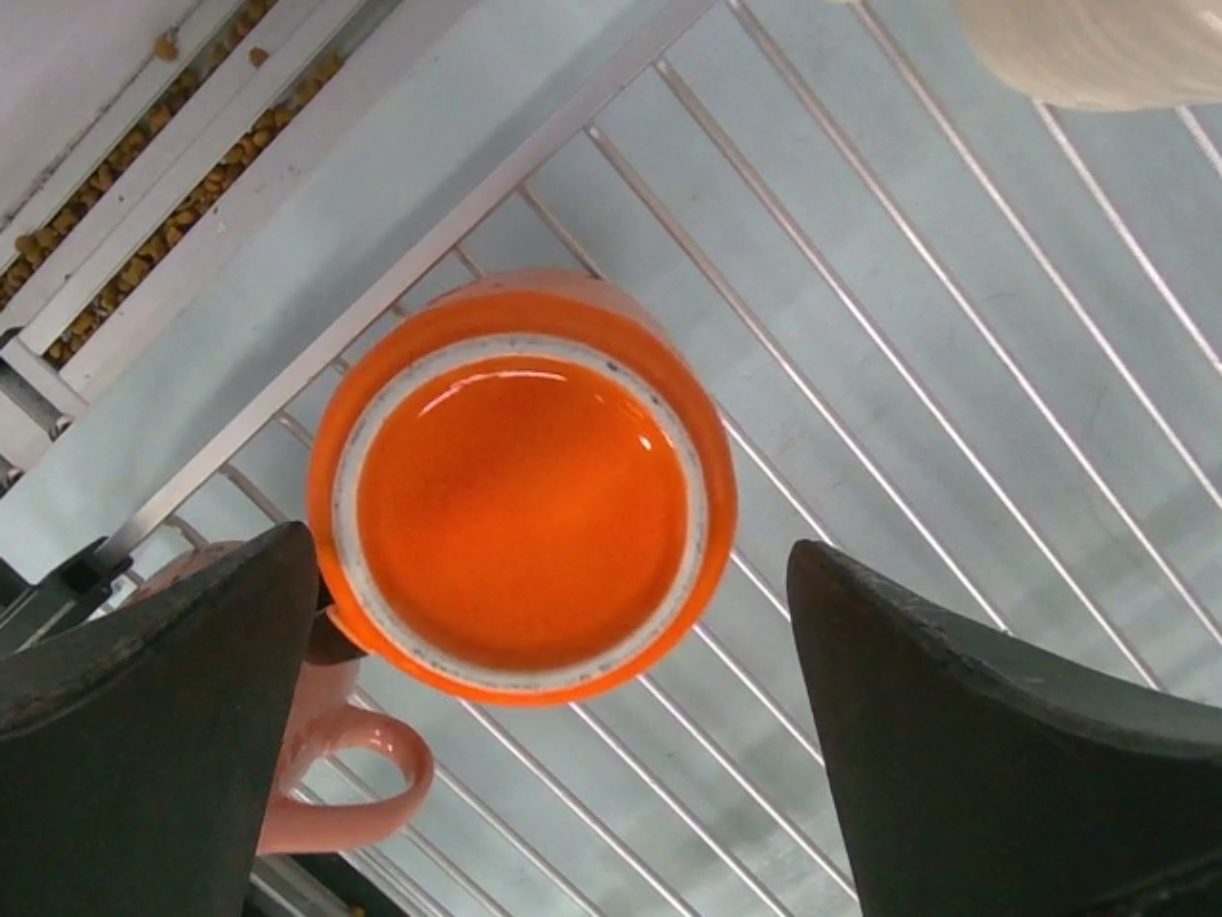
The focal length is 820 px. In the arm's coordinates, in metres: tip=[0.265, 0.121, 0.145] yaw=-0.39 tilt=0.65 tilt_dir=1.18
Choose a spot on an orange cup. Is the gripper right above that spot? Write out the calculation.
Orange cup: at (526, 488)
Spot straight below the gripper: (547, 547)
Error right in the picture: about -0.004 m
Error up in the picture: about 0.012 m
Picture right, in the arm's axes = (cos(yaw), sin(yaw)) = (cos(-0.39), sin(-0.39)) = (0.925, -0.380)
Picture up, in the arm's axes = (-sin(yaw), cos(yaw)) = (0.380, 0.925)
Move = error right * picture right + error up * picture up = -0.004 * (0.925, -0.380) + 0.012 * (0.380, 0.925) = (0.001, 0.013) m
Target = tip + move = (0.265, 0.121) + (0.001, 0.013) = (0.266, 0.134) m
Distance to move = sqrt(0.001^2 + 0.013^2) = 0.013 m
Lined up (within 0.02 m)? 0.013 < 0.02, so yes
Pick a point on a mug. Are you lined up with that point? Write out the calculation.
Mug: at (329, 725)
Spot straight below the gripper: (547, 547)
Error right in the picture: about -0.059 m
Error up in the picture: about -0.065 m
Picture right, in the arm's axes = (cos(yaw), sin(yaw)) = (cos(-0.39), sin(-0.39)) = (0.925, -0.380)
Picture up, in the arm's axes = (-sin(yaw), cos(yaw)) = (0.380, 0.925)
Move = error right * picture right + error up * picture up = -0.059 * (0.925, -0.380) + (-0.065) * (0.380, 0.925) = (-0.079, -0.038) m
Target = tip + move = (0.265, 0.121) + (-0.079, -0.038) = (0.186, 0.083) m
Distance to move = sqrt((-0.079)^2 + (-0.038)^2) = 0.088 m
Lined up (within 0.02 m)? 0.088 >= 0.02, so no
